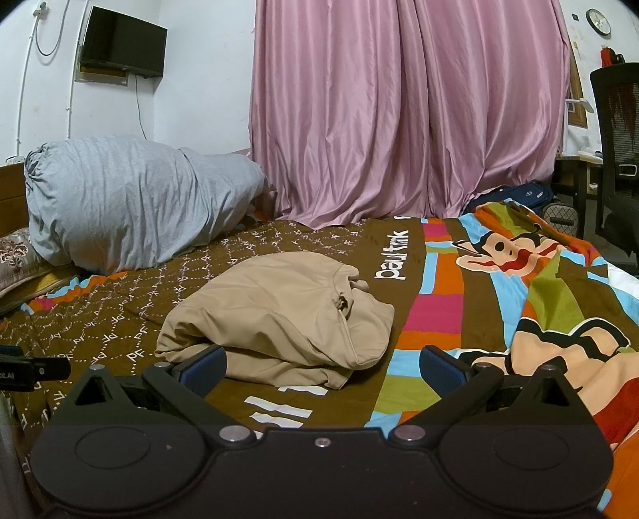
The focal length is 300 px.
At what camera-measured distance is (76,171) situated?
2.093 feet

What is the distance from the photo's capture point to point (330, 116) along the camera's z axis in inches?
44.64

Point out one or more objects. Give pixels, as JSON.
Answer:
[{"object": "black chair", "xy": [619, 159]}, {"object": "bag", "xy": [514, 195]}]

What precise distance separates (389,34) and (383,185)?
29.52 inches

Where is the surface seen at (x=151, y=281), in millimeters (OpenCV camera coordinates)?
(-455, 17, 701)

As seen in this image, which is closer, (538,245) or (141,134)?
(538,245)

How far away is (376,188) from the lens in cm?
119.8

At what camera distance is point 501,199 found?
1132 millimetres

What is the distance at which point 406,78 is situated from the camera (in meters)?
1.099

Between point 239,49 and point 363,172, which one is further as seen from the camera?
point 239,49

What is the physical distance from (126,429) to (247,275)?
0.428m

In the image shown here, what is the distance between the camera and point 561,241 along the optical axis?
21.55 inches

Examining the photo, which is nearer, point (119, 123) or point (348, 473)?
point (348, 473)

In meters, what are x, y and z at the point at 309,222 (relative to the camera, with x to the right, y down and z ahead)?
(-0.051, -0.197, 1.103)

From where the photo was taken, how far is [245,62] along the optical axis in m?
1.344

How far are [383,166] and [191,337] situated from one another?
3.589ft

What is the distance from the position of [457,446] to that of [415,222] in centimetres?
108.4

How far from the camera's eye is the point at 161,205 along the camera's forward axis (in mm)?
856
